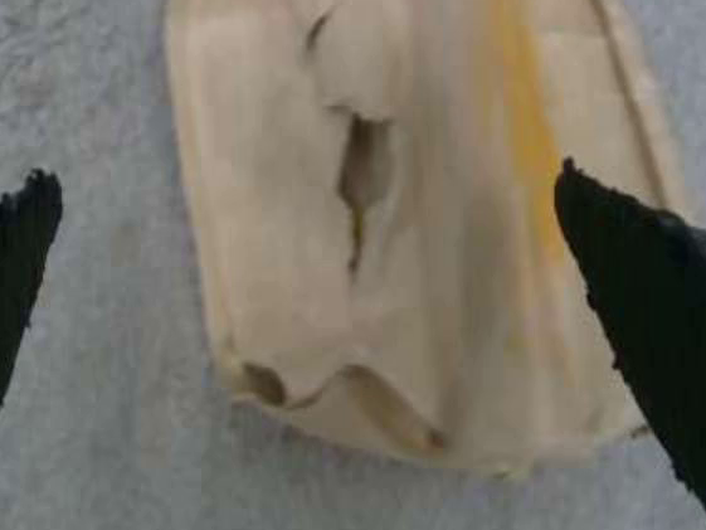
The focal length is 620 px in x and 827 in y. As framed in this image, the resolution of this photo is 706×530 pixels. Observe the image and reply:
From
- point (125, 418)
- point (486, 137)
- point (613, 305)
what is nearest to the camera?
point (613, 305)

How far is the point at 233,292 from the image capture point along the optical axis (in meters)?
0.17

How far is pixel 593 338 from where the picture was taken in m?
0.15

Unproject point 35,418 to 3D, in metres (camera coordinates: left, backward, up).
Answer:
(0.090, -0.165, -0.033)

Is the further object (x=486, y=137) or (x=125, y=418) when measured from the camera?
(x=125, y=418)

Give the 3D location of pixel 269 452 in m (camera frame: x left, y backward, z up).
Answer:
(0.026, -0.185, -0.042)

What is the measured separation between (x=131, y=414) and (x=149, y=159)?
0.191ft

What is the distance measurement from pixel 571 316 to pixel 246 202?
0.08m

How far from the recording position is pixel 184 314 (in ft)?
0.59

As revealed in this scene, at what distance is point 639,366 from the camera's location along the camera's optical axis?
0.363 ft

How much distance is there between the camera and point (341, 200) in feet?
0.50

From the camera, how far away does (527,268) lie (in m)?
0.14

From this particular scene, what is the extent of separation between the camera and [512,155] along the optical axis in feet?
0.48

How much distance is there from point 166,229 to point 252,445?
0.181 ft

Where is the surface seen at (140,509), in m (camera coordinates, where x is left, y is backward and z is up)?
(0.061, -0.172, -0.052)

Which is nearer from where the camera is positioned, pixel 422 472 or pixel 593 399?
pixel 593 399

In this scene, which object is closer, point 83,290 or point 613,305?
point 613,305

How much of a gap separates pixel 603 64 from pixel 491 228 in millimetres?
45

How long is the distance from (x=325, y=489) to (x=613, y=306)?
0.10 m

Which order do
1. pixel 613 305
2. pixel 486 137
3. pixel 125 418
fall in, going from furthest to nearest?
1. pixel 125 418
2. pixel 486 137
3. pixel 613 305

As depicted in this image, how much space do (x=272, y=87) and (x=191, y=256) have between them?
50 millimetres

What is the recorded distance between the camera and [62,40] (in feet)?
0.58

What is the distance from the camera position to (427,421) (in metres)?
0.15
